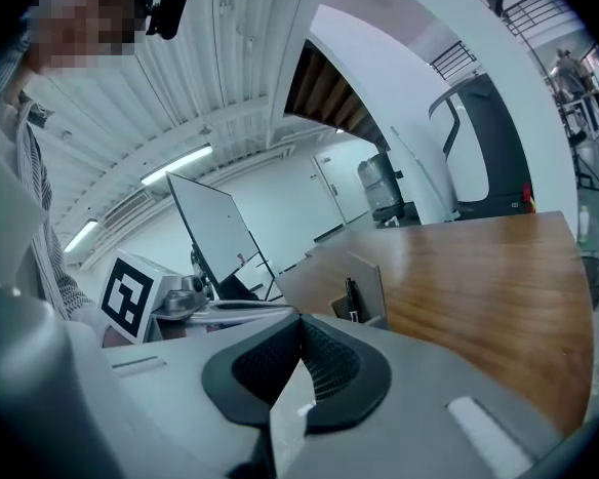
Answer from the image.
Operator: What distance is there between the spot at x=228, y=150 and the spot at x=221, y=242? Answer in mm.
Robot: 2372
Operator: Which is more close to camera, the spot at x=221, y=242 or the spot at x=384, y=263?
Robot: spot at x=384, y=263
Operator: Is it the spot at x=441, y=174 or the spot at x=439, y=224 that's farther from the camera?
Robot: spot at x=441, y=174
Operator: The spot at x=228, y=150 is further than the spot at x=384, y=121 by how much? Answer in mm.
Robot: 1697
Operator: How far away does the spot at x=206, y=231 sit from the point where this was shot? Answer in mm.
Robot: 1079
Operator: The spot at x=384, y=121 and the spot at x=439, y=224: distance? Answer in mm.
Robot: 979
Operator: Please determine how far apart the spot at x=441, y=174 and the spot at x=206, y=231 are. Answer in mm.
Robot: 2005
